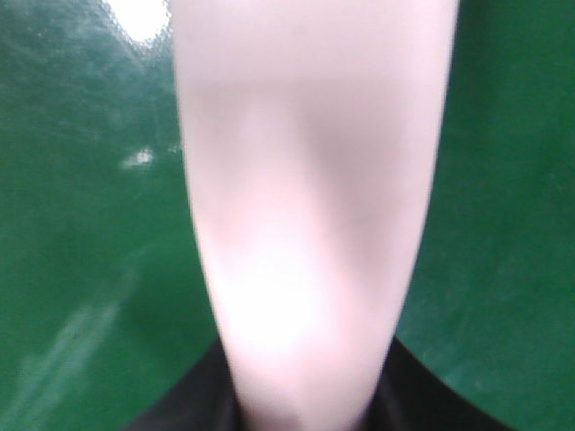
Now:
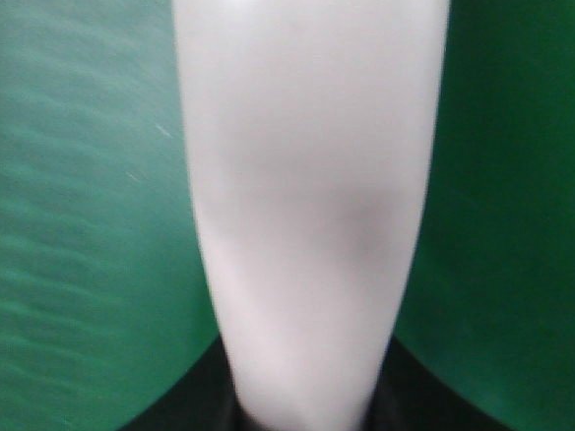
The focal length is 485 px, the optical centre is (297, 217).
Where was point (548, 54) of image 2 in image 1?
out of view
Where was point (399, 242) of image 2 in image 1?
moved
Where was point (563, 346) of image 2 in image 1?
[488, 394]
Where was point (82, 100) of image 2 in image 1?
out of view
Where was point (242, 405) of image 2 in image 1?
moved
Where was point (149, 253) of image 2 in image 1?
out of view
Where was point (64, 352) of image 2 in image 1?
out of view
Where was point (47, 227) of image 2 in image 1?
out of view
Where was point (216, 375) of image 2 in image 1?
on the gripper
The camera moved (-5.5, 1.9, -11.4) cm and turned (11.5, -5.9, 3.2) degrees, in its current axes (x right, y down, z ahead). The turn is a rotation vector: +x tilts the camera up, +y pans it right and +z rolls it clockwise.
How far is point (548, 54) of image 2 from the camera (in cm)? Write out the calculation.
In image 1: out of view, so can't triangulate
Depth by eye ≈ 23.2 cm
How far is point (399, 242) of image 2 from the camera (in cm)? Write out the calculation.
In image 1: it moved, so can't triangulate
Depth by eye ≈ 8.4 cm
